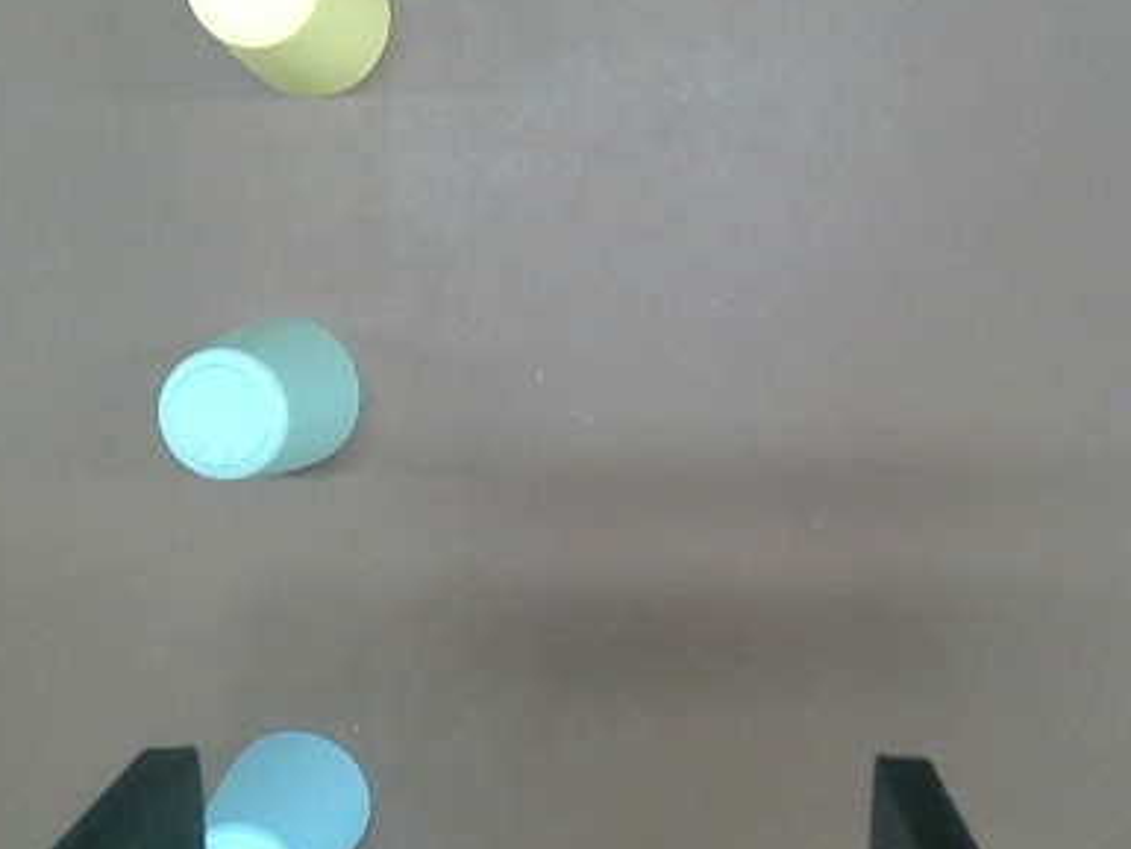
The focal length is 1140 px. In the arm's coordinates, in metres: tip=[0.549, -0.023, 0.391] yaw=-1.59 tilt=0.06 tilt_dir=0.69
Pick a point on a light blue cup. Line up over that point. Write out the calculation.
Light blue cup: at (268, 400)
Going straight down, the gripper lands at: (627, 434)
Gap right in the image ≈ -0.147 m
Gap up in the image ≈ 0.027 m
Image right, in the arm's axes = (cos(yaw), sin(yaw)) = (cos(-1.59), sin(-1.59)) = (-0.019, -1.000)
Image up, in the arm's axes = (-sin(yaw), cos(yaw)) = (1.000, -0.019)
Move = gap right × image right + gap up × image up = -0.147 × (-0.019, -1.000) + 0.027 × (1.000, -0.019) = (0.030, 0.146) m
Target = tip + move = (0.549, -0.023) + (0.030, 0.146) = (0.579, 0.123) m
Length of the move = √(0.030² + 0.146²) = 0.149 m
Lined up before moving (within 0.02 m)? 0.149 ≥ 0.02, so no
